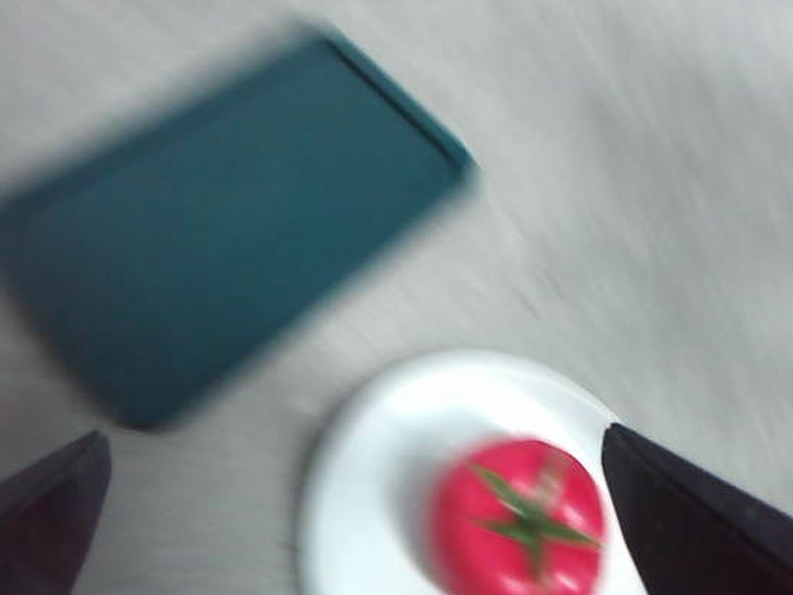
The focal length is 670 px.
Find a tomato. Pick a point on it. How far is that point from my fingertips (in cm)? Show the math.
Where the fingertips would meet: at (364, 446), depth ≈ 12.3 cm
Tomato: at (516, 523), depth ≈ 27.9 cm
Ahead = object depth - fingertip depth = 27.9 - 12.3 = 15.6 cm
Right of the fingertips ≈ 6.4 cm
Down from the fingertips ≈ 7.0 cm
Total distance = √(ahead² + right² + down²) = √(15.6² + 6.4² + 7.0²) = 18.3 cm
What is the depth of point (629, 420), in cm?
37.7
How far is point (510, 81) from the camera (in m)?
0.487
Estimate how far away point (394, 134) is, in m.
0.443
